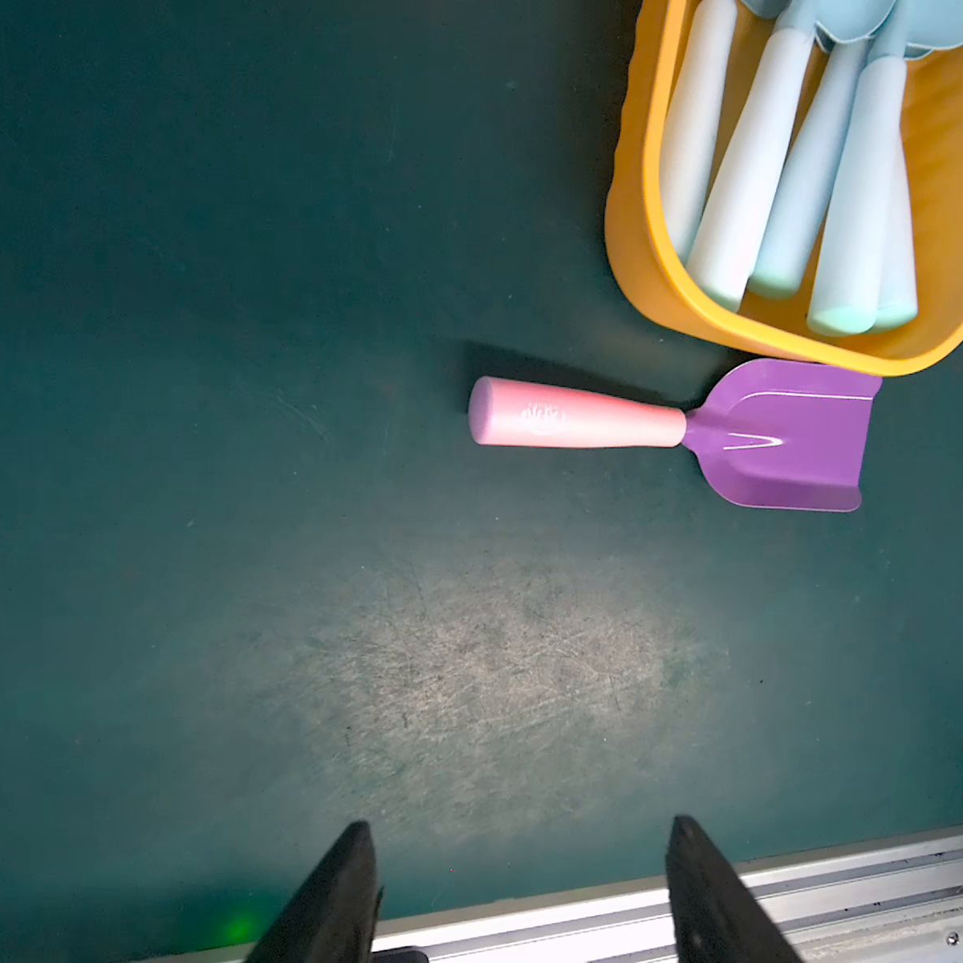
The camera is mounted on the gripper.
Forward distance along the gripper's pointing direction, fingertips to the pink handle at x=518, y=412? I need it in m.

about 0.149 m

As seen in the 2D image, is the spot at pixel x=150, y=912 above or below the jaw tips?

below

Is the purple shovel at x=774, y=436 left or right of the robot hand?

right

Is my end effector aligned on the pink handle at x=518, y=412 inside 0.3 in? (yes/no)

no

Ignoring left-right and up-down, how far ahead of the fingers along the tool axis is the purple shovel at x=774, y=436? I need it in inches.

about 7.7 in

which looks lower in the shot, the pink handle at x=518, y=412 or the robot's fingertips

the robot's fingertips

